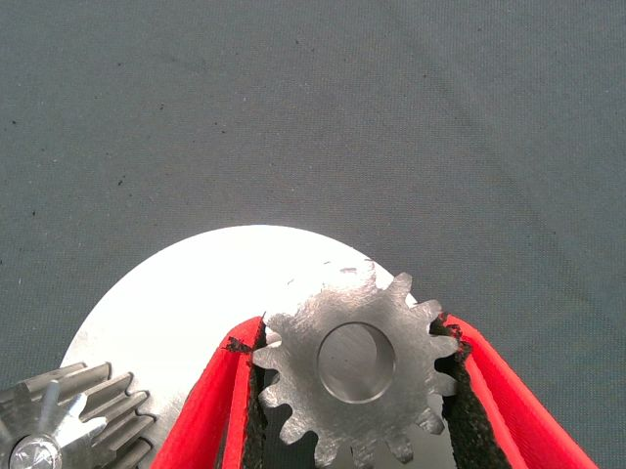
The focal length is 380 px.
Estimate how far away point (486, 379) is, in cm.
7.2
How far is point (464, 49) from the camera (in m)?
0.15
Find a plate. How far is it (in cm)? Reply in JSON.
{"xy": [196, 292], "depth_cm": 12.6}
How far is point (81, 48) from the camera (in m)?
0.14
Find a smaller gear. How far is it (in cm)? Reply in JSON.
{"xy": [357, 376], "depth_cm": 7.7}
